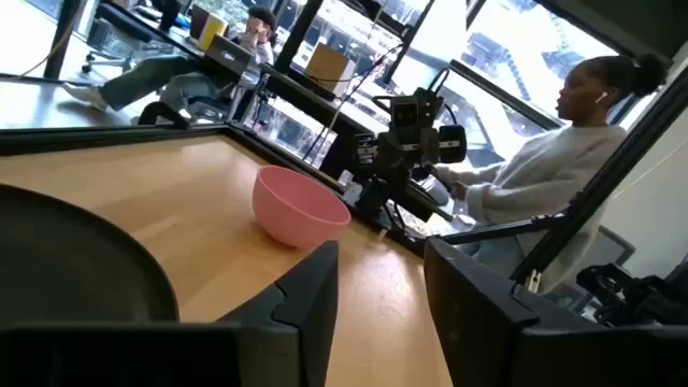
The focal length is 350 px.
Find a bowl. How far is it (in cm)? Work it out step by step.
Location: (302, 214)
Edge pixels: (253, 189), (340, 232)
Span in pixels = √((340 - 253)² + (232 - 189)²) = 97 px
True span ≈ 13.2 cm
Depth = focal length · true span / span in pixels = 350 · 13.2 / 97 = 47.6 cm
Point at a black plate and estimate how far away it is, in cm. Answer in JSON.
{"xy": [80, 273], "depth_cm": 26.5}
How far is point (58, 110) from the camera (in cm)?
241.9
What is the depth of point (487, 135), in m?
3.136
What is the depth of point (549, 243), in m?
0.693
